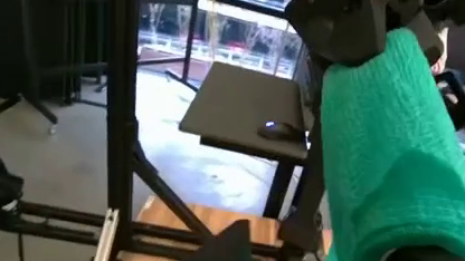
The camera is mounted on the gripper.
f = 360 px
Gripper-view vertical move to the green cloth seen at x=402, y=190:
up
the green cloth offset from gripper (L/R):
2.0 cm right
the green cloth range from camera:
9.0 cm
